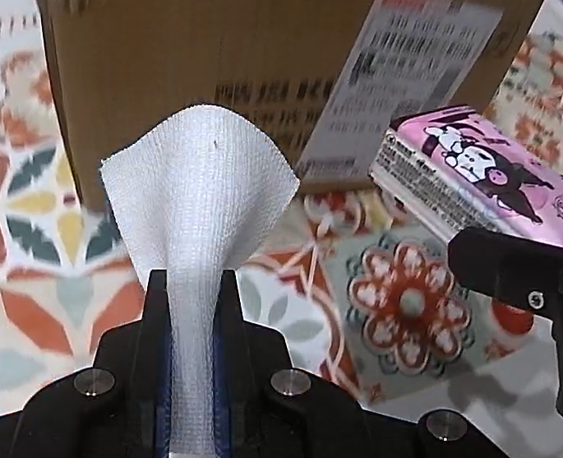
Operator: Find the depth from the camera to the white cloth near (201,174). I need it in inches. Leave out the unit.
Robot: 5.3
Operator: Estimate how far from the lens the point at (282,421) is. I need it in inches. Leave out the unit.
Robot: 3.1
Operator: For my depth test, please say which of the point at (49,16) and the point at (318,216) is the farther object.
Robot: point at (318,216)
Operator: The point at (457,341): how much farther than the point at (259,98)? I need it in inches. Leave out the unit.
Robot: 2.3
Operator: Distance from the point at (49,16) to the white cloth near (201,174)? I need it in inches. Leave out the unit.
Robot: 3.4
